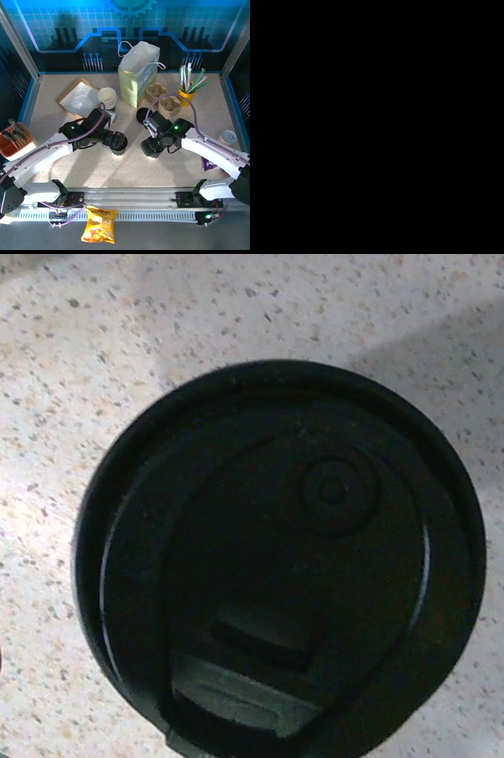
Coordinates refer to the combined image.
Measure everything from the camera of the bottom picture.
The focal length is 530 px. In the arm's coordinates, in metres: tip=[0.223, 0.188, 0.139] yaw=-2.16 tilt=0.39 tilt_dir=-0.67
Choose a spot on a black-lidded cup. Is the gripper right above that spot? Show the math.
Black-lidded cup: pixel (279, 559)
Going straight down, the gripper lands at: (248, 591)
Error right in the picture ≈ 0.007 m
Error up in the picture ≈ 0.008 m
Picture right, in the arm's axes = (cos(yaw), sin(yaw)) = (cos(-2.16), sin(-2.16)) = (-0.556, -0.831)
Picture up, in the arm's axes = (-sin(yaw), cos(yaw)) = (0.831, -0.556)
Move = error right * picture right + error up * picture up = 0.007 * (-0.556, -0.831) + 0.008 * (0.831, -0.556) = (0.003, -0.010) m
Goal = tip + move = (0.223, 0.188) + (0.003, -0.010) = (0.226, 0.178) m
Length of the move = sqrt(0.003^2 + (-0.010)^2) = 0.010 m
Lined up (within 0.02 m)? 0.010 < 0.02, so yes
